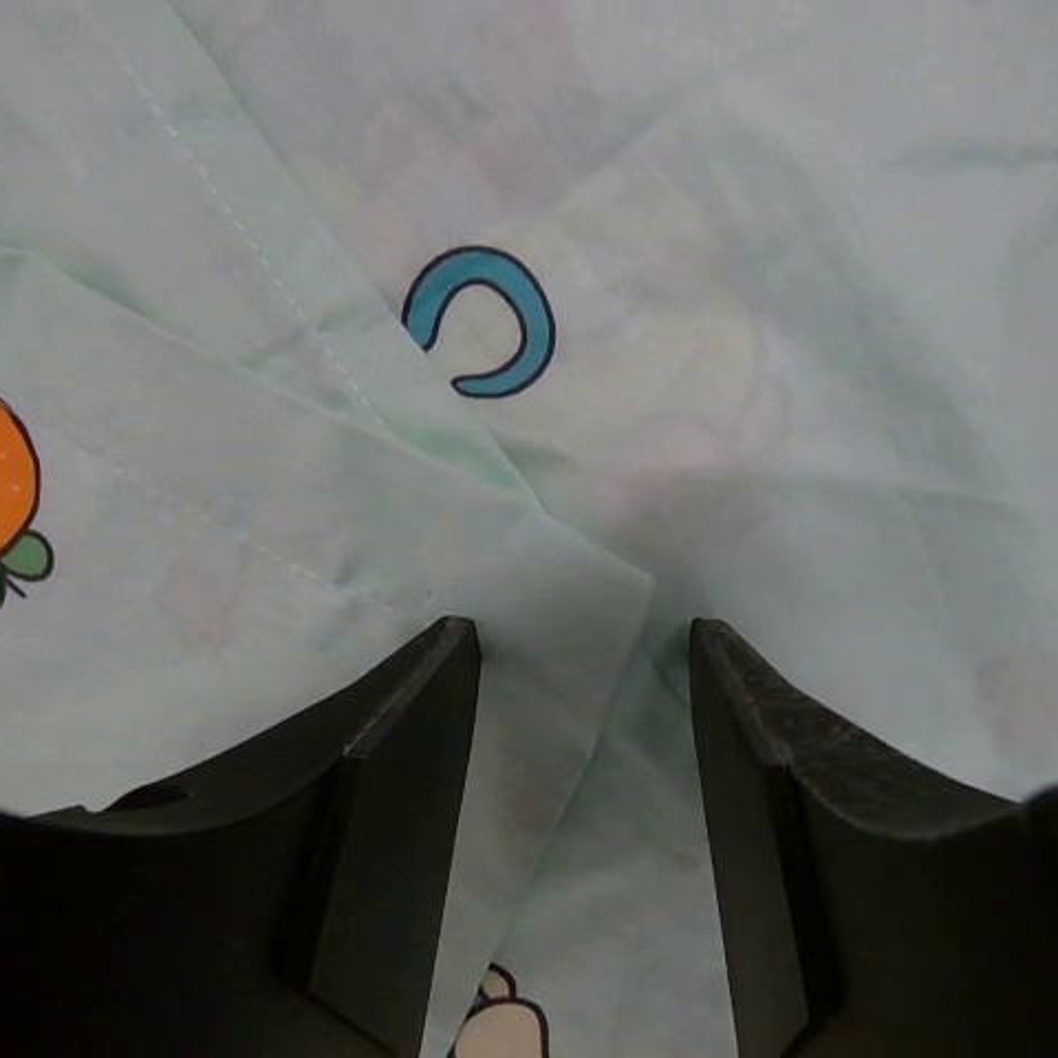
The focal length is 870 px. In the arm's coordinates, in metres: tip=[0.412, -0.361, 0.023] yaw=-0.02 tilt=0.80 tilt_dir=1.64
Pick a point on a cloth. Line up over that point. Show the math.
Cloth: pixel (825, 331)
Going straight down, the gripper lands at: (576, 635)
Error right in the picture ≈ 0.041 m
Error up in the picture ≈ 0.050 m
Picture right, in the arm's axes = (cos(yaw), sin(yaw)) = (cos(-0.02), sin(-0.02)) = (1.000, -0.020)
Picture up, in the arm's axes = (-sin(yaw), cos(yaw)) = (0.020, 1.000)
Move = error right × picture right + error up × picture up = 0.041 × (1.000, -0.020) + 0.050 × (0.020, 1.000) = (0.042, 0.049) m
New position = tip + move = (0.412, -0.361) + (0.042, 0.049) = (0.454, -0.312) m
Length of the move = √(0.042² + 0.049²) = 0.065 m
Lined up before the move (within 0.02 m)? 0.065 ≥ 0.02, so no
